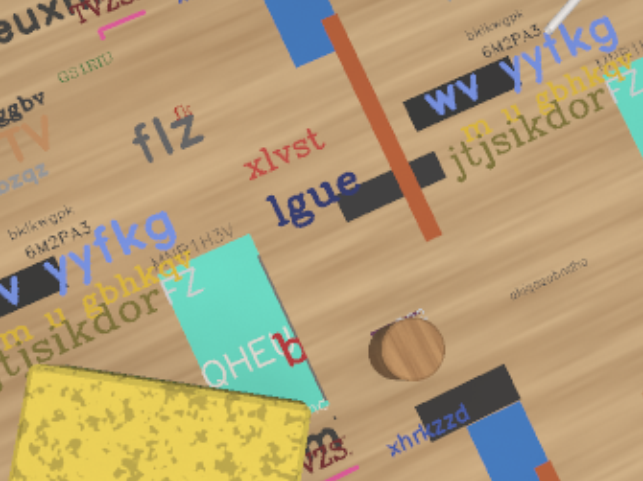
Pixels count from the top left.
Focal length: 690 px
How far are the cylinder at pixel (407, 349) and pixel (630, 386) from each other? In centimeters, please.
Approx. 9.8 cm.
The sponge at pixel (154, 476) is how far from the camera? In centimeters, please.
Approx. 20.8 cm.
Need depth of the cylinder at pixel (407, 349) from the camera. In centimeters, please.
Approx. 21.8 cm.
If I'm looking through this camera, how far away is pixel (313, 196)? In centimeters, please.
Approx. 26.1 cm.
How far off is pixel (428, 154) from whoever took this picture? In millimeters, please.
Approx. 267 mm.
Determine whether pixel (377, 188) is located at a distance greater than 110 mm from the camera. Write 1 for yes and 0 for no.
1
